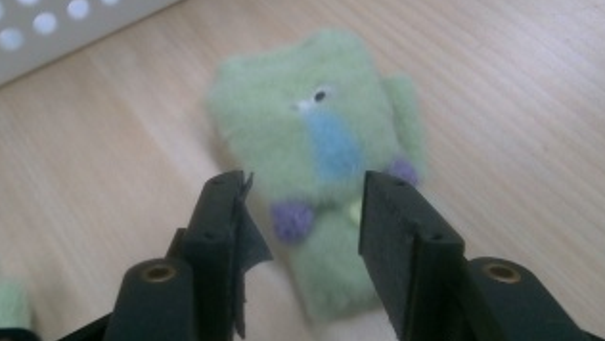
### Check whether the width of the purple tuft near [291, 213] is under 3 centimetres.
Yes

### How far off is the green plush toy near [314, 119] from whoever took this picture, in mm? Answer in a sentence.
The green plush toy near [314, 119] sits 146 millimetres from the camera.

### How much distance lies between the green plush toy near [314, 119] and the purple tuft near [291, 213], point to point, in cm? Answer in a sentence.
The Euclidean distance from the green plush toy near [314, 119] to the purple tuft near [291, 213] measures 3.4 centimetres.

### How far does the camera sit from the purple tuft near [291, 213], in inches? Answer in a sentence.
Measured from the camera, the purple tuft near [291, 213] is 5.5 inches away.

